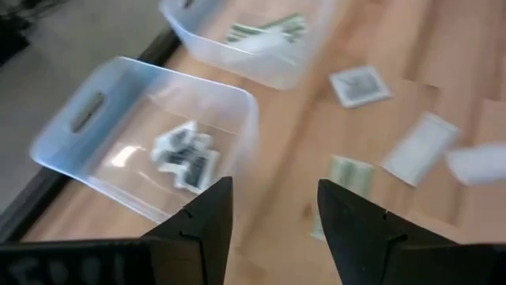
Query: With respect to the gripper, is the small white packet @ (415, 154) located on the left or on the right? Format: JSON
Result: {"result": "right"}
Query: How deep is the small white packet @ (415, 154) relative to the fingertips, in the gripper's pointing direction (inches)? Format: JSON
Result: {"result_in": 5.9}
